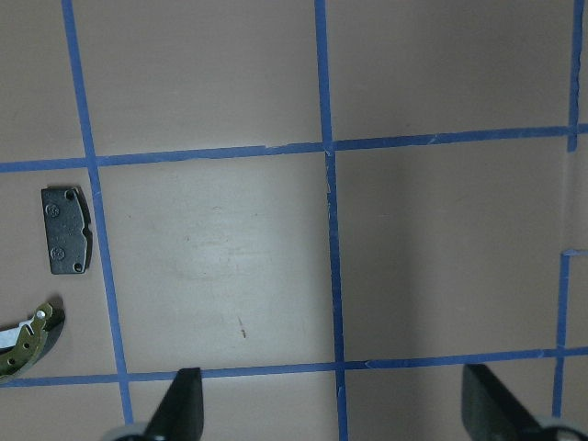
lens-to-point (422, 100) distance	41.8cm.
point (271, 355) distance from lens	46.8cm.
point (279, 325) camera range	46.2cm.
point (271, 355) → point (449, 99) length	32.4cm.
point (163, 76) distance from viewpoint	41.7cm.
distance between point (138, 152) and point (422, 100)	28.8cm.
measured depth of point (541, 62)	41.1cm.
